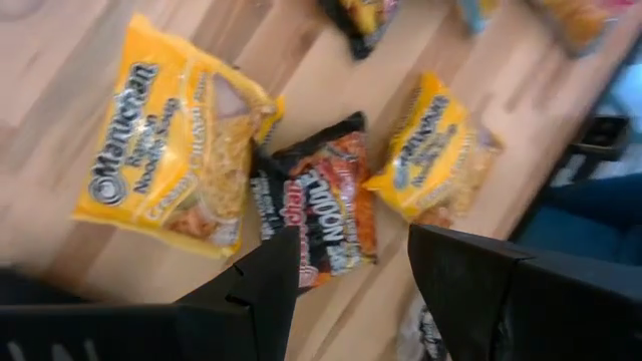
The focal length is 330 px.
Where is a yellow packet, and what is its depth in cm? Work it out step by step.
Pixel: (191, 110)
Opposite edges: (156, 235), (209, 56)
Size in pixels = sqrt((209 - 156)^2 + (235 - 56)^2) = 187 px
Physical size: about 13.0 cm
Distance from the camera = focal length * physical size / size in pixels = 330 * 13.0 / 187 = 22.9 cm
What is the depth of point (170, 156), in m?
0.217
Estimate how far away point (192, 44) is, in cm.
23.7
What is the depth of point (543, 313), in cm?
5.0
